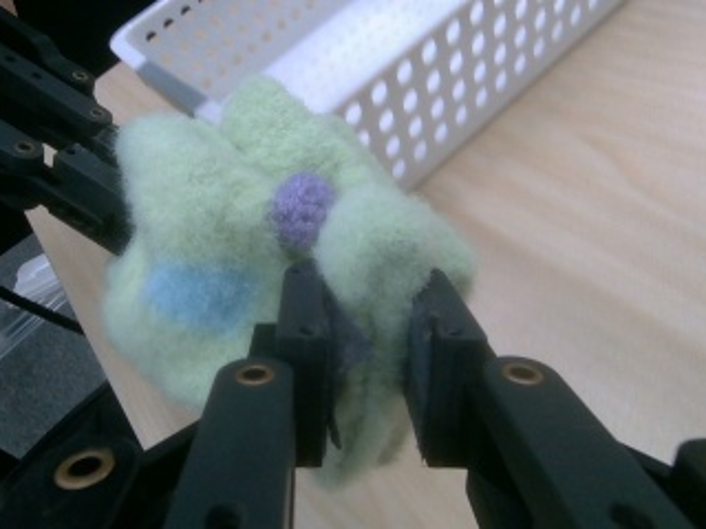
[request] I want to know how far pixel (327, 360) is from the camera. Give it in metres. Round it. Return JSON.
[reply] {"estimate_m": 0.07}
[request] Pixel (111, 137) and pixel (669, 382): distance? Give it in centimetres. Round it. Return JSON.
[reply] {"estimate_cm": 21}
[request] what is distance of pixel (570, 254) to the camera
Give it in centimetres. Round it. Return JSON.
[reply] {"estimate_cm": 21}
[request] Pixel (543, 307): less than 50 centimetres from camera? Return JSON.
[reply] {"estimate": true}
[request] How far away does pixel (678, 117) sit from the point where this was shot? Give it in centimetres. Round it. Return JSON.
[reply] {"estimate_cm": 24}
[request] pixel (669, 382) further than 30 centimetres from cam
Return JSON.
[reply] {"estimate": false}
